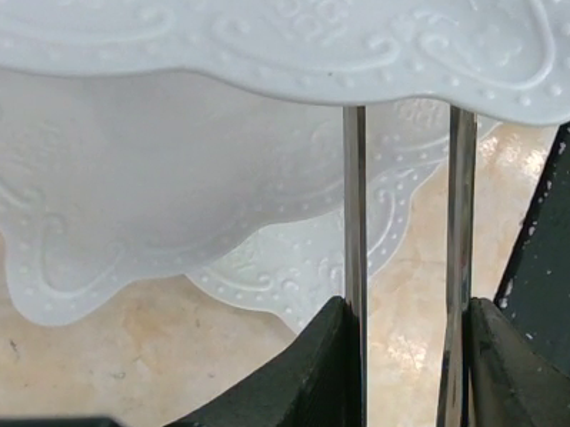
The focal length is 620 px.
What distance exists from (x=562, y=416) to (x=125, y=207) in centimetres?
15.1

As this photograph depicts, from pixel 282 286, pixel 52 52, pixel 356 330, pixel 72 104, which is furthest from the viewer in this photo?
pixel 282 286

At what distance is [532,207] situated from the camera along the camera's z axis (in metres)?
0.35

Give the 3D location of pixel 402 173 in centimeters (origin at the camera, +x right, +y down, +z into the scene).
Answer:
(6.5, -2.2, 33.4)

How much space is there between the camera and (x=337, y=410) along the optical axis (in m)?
0.10

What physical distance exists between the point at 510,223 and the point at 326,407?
0.28 meters

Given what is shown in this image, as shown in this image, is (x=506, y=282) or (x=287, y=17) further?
(x=506, y=282)

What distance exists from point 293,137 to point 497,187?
0.19 m

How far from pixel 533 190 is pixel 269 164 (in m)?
0.21

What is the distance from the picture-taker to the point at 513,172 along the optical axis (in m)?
0.35

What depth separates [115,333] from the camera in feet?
1.12

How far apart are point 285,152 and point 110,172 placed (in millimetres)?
52

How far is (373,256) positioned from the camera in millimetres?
328

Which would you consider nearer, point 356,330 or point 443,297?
point 356,330

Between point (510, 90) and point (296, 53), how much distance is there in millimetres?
32

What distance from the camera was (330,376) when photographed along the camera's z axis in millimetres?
103

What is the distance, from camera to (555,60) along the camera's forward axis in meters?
0.09

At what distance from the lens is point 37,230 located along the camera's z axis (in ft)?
0.65

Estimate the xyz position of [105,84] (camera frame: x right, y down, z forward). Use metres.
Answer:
(-0.052, -0.038, 0.200)

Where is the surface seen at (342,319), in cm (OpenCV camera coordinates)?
(1.2, 2.2, 12.7)

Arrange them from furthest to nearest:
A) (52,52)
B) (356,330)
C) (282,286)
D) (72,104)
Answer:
1. (282,286)
2. (72,104)
3. (356,330)
4. (52,52)

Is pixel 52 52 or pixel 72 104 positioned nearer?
pixel 52 52

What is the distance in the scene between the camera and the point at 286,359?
0.343 ft
